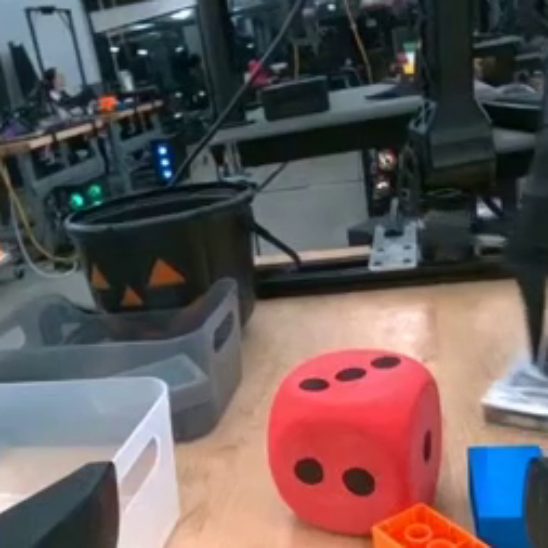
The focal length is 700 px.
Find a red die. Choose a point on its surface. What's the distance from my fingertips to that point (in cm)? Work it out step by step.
Where the fingertips would meet: at (315, 483), depth ≈ 11.0 cm
Red die: at (358, 410), depth ≈ 35.2 cm
Forward = object depth - fingertip depth = 35.2 - 11.0 = 24.2 cm
Right of the fingertips ≈ 4.4 cm
Down from the fingertips ≈ 0.6 cm
Distance = √(forward² + right² + down²) = √(24.2² + 4.4² + 0.6²) = 24.6 cm
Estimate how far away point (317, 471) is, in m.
0.368
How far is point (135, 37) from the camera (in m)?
4.922
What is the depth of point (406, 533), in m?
0.341
